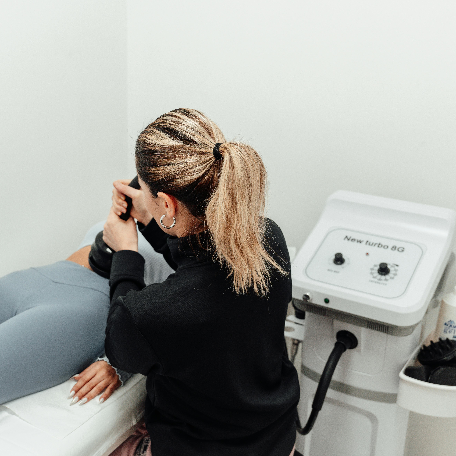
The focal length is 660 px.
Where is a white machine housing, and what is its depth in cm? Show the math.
Position in the image: (372, 247)
Opposite edges: (291, 272), (451, 243)
Apparent size = sqrt((451 - 291)^2 + (272 - 243)^2) = 163 px
True size: about 38.1 cm
Depth = focal length * true size / apparent size = 660 * 38.1 / 163 = 154.3 cm
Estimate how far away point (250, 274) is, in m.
1.202
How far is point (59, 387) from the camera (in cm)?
147.8
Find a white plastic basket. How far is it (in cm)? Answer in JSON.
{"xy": [445, 393], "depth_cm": 145.2}
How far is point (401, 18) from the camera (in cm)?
167.1
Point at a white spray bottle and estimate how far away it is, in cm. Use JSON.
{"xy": [453, 315], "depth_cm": 159.5}
